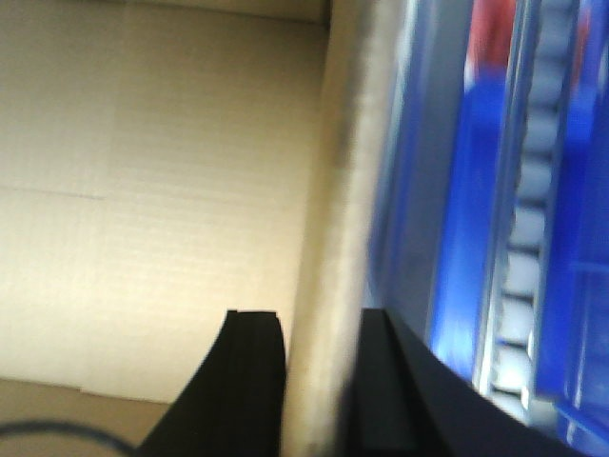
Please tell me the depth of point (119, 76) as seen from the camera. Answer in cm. about 30.7 cm
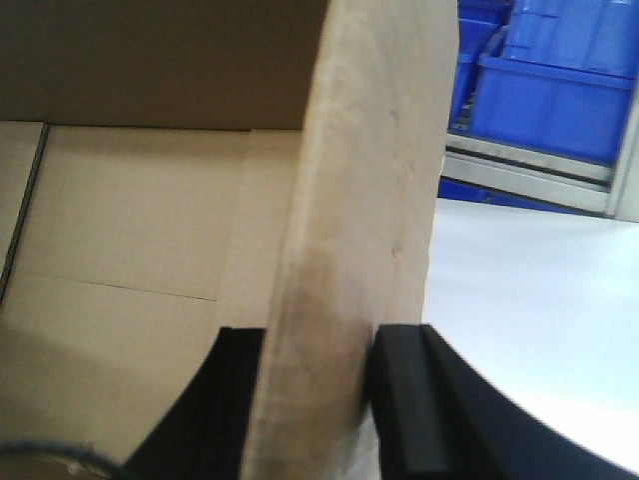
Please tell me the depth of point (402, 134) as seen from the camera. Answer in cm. about 13.6 cm
